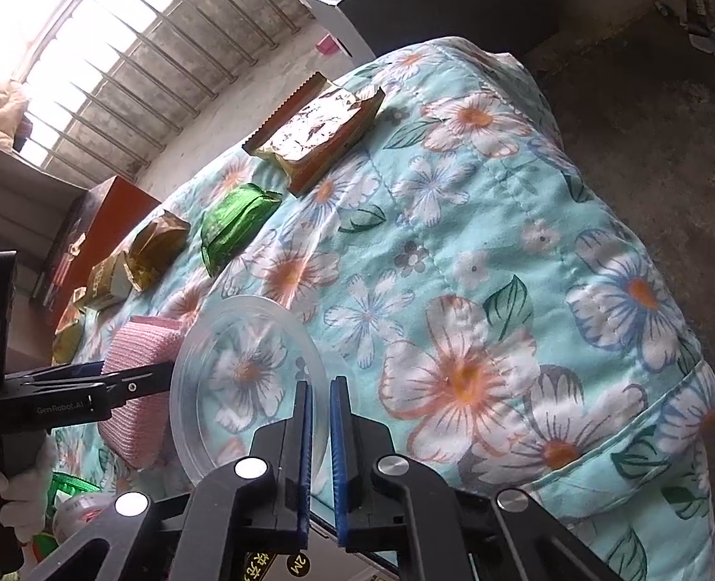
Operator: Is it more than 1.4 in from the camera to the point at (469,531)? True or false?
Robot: true
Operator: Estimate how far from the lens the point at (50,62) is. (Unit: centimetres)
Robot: 128.9 cm
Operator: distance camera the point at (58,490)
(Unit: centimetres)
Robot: 22.7 cm
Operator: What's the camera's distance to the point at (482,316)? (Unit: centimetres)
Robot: 15.8 cm
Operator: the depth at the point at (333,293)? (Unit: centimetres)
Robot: 20.1 cm
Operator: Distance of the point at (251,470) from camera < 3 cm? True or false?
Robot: false
